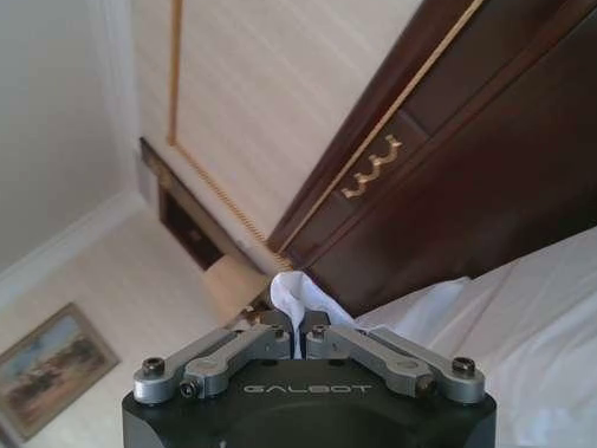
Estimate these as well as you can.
- the spot at (209,129)-to-spot at (129,259) depth gap: 1.6 metres
- closer: the spot at (149,228) or the spot at (244,97): the spot at (244,97)
- camera proximity the spot at (216,20) vs the spot at (192,103): the spot at (216,20)
- the spot at (213,210) camera range: 2.7 metres
